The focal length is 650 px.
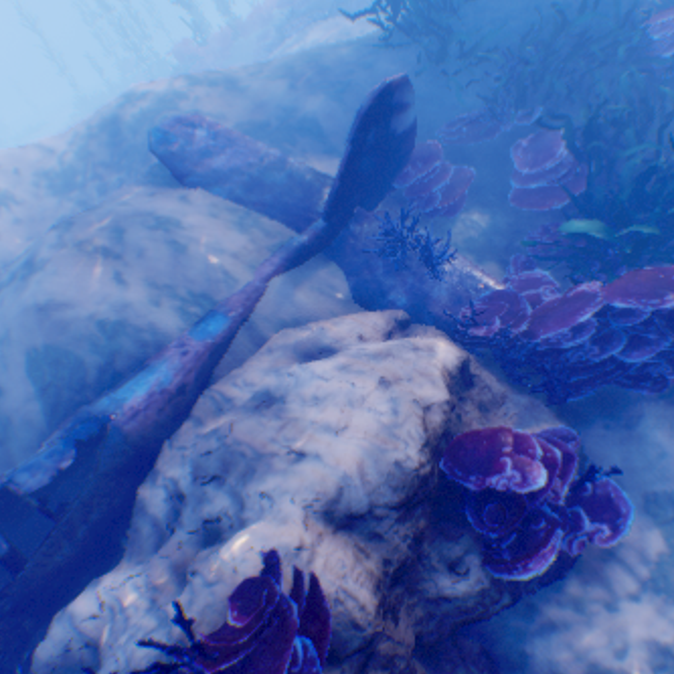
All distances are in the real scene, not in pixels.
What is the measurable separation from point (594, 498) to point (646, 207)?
420 cm

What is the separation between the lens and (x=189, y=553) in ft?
16.7

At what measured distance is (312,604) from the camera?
4076 millimetres

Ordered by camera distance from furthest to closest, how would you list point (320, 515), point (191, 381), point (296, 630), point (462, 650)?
point (191, 381) > point (462, 650) > point (320, 515) > point (296, 630)

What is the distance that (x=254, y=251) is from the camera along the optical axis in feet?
23.8

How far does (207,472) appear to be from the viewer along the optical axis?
534 centimetres

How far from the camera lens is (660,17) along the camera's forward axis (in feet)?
28.7

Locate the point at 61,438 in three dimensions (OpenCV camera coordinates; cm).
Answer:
(-230, 86, 591)

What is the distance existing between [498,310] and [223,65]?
21.9 meters

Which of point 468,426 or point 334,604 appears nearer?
point 334,604

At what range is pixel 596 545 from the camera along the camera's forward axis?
5.51m

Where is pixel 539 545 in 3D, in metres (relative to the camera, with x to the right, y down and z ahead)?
(1.46, 1.49, 4.51)

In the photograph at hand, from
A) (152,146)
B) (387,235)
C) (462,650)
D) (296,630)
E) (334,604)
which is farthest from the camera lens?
(152,146)

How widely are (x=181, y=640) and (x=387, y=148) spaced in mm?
5830

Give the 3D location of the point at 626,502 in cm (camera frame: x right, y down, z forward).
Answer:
(230, 131, 490)

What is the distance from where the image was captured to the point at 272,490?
4.71 metres

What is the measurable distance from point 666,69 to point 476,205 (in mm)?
3433

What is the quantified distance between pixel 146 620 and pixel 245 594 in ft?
2.36

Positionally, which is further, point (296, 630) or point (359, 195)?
point (359, 195)

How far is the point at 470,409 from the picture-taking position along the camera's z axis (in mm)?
5653

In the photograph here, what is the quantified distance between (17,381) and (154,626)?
357 cm

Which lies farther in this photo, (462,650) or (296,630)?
(462,650)

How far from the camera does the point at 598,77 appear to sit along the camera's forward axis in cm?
904
